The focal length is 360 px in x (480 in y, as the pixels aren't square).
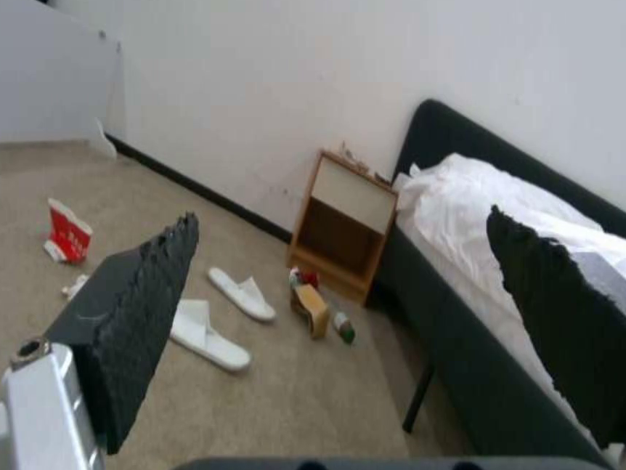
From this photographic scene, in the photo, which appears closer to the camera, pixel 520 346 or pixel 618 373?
pixel 618 373

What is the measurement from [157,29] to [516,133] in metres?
1.916

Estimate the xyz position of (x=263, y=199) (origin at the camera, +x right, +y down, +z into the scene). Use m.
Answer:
(-0.267, -0.146, 1.907)

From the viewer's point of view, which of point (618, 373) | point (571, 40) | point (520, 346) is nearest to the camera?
point (618, 373)

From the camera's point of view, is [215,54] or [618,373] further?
[215,54]

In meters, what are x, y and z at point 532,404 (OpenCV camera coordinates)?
(0.391, 0.226, 0.625)

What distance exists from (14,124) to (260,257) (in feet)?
3.224

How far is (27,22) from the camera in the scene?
122.0 centimetres

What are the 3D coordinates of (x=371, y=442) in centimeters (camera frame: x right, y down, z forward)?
(15.0, 39.8, 90.4)

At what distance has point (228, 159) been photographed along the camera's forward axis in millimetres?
1875

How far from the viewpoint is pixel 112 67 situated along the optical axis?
1.750 m

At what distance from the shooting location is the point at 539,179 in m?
1.853

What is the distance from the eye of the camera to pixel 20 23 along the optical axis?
3.927 feet

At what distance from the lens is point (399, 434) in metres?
0.987

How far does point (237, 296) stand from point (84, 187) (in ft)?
2.316

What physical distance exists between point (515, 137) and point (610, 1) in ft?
2.044

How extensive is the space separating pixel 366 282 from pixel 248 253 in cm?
56.4

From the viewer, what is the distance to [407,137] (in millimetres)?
1840

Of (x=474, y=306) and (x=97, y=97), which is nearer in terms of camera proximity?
(x=474, y=306)

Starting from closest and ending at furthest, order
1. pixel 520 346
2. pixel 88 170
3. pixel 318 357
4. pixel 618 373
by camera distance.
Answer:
pixel 618 373 → pixel 520 346 → pixel 318 357 → pixel 88 170

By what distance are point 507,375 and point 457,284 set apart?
0.969 feet

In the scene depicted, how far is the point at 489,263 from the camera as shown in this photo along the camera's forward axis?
0.832 metres

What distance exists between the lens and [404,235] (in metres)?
1.463
